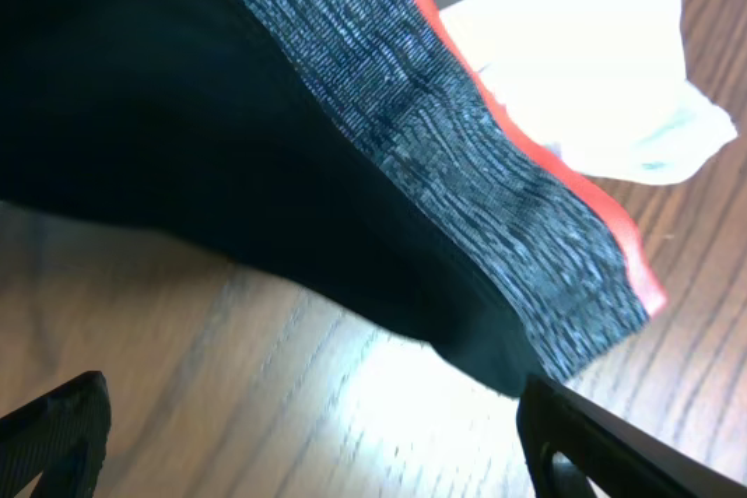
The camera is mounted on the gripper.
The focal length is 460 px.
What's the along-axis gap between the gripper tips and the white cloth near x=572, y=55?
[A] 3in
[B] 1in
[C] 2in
[A] 3in
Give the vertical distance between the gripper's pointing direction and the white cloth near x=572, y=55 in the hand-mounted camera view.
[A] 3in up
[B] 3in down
[A] 3in up
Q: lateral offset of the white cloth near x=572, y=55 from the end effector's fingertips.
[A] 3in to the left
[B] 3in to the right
[B] 3in to the right
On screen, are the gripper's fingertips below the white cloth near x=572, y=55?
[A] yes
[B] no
[A] yes
